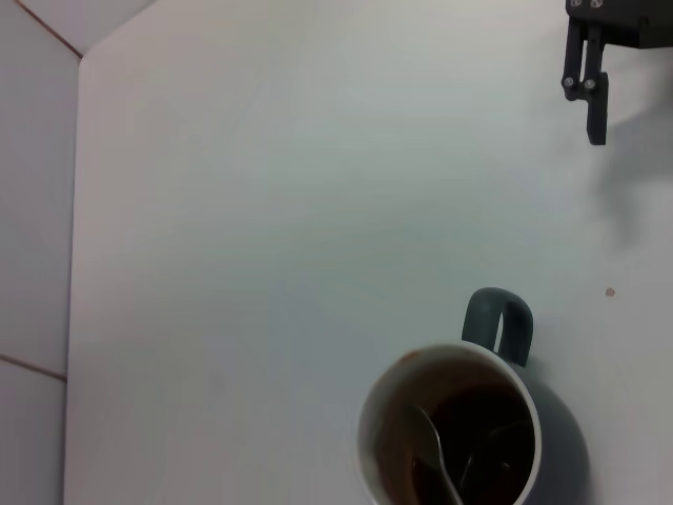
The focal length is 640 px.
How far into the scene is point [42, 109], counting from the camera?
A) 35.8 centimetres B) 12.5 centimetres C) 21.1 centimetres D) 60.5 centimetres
D)
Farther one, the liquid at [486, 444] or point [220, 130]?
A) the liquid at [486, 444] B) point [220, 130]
B)
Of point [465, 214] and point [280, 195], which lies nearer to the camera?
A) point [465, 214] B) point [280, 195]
A)
